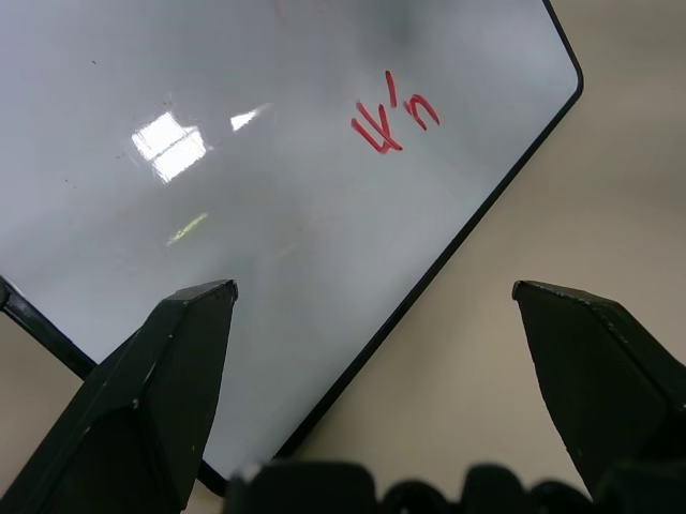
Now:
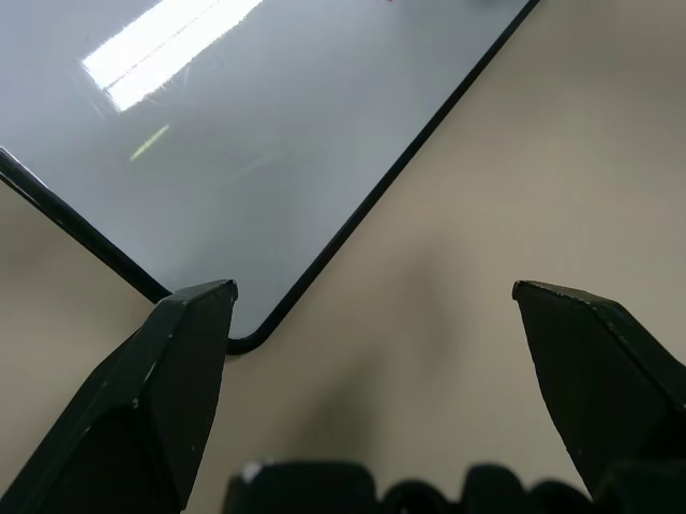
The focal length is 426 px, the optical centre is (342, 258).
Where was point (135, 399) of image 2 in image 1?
on the gripper
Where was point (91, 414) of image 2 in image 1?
on the gripper
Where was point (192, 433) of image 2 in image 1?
on the gripper
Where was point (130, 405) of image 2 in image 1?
on the gripper
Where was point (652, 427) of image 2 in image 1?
on the gripper
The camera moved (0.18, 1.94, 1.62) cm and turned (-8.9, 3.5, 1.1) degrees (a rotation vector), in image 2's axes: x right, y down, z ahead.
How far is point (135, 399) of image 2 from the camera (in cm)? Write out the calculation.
In image 1: it moves with the camera, so can't triangulate
Estimated depth ≈ 5.7 cm
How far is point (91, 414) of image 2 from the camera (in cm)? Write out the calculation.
In image 1: it moves with the camera, so can't triangulate
Estimated depth ≈ 5.5 cm
